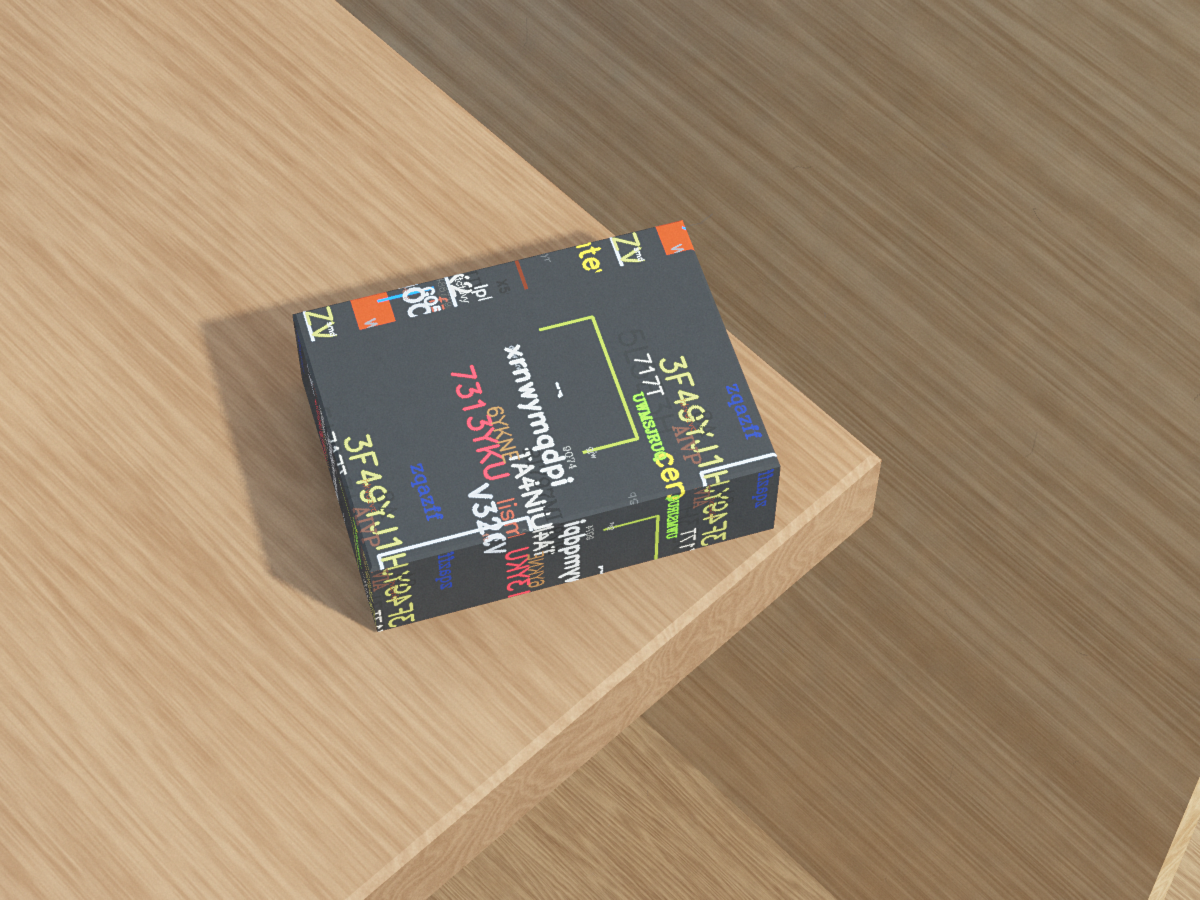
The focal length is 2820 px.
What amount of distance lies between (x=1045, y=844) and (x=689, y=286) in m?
0.755

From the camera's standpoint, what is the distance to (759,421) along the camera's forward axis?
2.088 feet

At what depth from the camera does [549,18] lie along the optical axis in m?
1.222

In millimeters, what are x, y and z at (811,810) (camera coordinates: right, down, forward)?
(117, 199, 1552)

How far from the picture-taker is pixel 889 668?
4.472 ft

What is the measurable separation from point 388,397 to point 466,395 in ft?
0.058

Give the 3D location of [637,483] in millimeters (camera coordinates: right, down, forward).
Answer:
(8, 7, 627)

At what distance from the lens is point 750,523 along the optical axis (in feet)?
2.127

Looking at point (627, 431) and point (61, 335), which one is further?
point (61, 335)

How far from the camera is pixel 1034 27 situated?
960 mm

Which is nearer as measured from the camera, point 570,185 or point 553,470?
point 553,470

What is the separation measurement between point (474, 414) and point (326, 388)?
0.113 ft

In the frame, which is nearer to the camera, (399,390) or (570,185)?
(399,390)

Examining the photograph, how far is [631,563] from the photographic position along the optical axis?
2.123 ft

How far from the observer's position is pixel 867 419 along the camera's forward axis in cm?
122.4

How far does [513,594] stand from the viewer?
643 millimetres

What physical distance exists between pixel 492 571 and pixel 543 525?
18 mm
